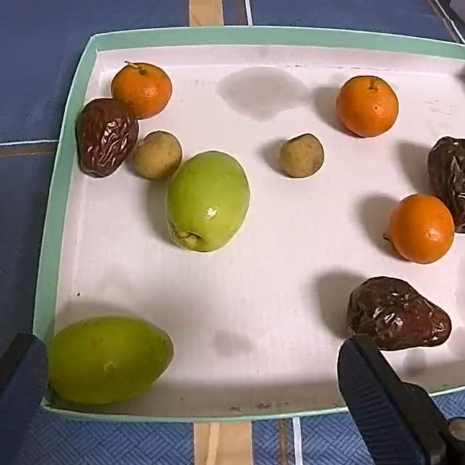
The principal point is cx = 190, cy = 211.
Provide the 3D position vector of the wrinkled date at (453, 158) in the camera's frame, axes x right, y down, z forward, in centimeters. -> (14.4, -3.5, 21.0)
